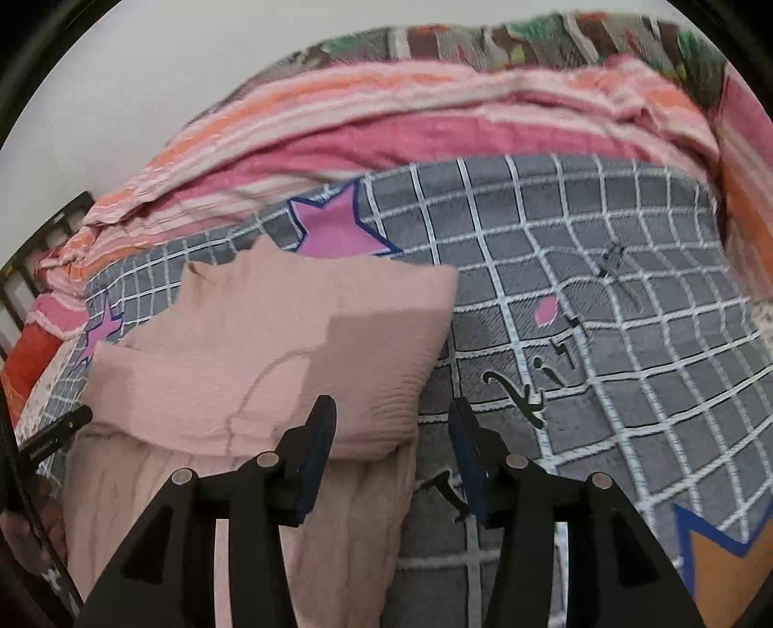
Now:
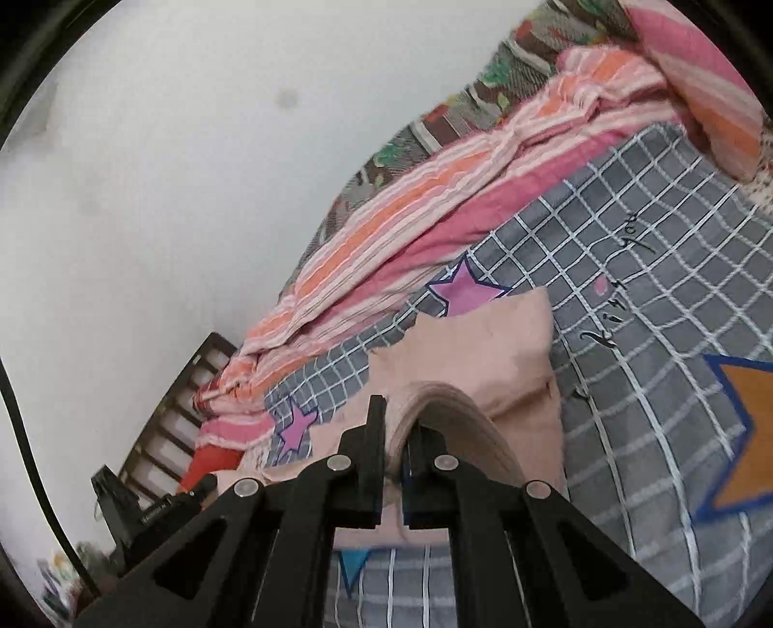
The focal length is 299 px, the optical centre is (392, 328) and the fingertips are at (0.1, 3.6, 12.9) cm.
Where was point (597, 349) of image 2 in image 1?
[510, 417]
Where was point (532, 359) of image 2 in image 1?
[394, 373]
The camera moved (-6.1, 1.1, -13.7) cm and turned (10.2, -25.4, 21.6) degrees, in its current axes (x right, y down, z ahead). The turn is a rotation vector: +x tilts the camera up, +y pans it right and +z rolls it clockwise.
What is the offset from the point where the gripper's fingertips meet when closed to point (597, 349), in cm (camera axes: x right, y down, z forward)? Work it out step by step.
Same point in image 1: (510, 417)
Lens distortion: too large to triangulate
Depth ~ 22.8 cm
Right of the camera ~ 19.1 cm
Down from the camera ~ 1.9 cm
From the fingertips = (right, down, depth) - fingertips = (19.1, 1.9, 22.8) - (0.1, 3.6, 12.9) = (19.0, -1.7, 9.9) cm
Between the fingers? no
